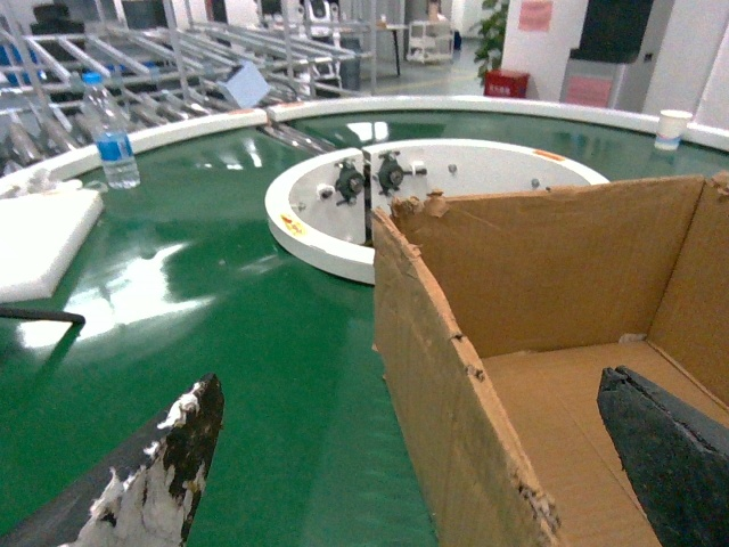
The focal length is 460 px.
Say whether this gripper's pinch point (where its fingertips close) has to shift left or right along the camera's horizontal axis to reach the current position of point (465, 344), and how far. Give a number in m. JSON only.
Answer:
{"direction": "right", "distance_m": 0.035}

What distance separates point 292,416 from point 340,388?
5.8 cm

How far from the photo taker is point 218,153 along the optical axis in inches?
44.82

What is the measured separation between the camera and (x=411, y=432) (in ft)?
1.202

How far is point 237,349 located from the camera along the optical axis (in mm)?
532

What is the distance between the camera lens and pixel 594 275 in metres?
0.460

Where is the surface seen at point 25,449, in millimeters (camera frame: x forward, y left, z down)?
(422, 323, 153)

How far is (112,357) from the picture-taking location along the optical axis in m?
0.522

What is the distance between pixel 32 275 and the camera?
24.12 inches

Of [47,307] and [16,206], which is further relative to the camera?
[16,206]

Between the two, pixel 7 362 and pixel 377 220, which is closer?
pixel 377 220

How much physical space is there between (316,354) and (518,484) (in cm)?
37.6

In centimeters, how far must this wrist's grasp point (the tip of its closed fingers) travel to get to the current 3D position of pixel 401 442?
34.1

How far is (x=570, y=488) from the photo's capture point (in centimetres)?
36.9

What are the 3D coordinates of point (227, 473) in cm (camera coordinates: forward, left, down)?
(39.5, 12.8, 16.4)

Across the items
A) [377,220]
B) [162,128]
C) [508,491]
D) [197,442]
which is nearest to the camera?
[197,442]

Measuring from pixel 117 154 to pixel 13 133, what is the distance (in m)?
0.752

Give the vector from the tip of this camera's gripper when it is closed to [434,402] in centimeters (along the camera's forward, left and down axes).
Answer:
(17.1, -2.6, 4.8)

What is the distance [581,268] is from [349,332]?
266 millimetres

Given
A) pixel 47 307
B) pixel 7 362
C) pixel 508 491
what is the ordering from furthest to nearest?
pixel 47 307 → pixel 7 362 → pixel 508 491

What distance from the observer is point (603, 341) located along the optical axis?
0.514m

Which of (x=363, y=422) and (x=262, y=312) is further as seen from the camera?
(x=262, y=312)

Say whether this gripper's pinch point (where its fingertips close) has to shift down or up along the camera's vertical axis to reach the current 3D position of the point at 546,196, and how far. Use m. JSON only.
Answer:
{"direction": "up", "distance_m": 0.099}

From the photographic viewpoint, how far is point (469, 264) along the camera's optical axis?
42.3 centimetres

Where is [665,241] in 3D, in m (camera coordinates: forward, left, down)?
(0.452, -0.286, -0.042)

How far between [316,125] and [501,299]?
106.7 centimetres

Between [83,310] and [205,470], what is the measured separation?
612mm
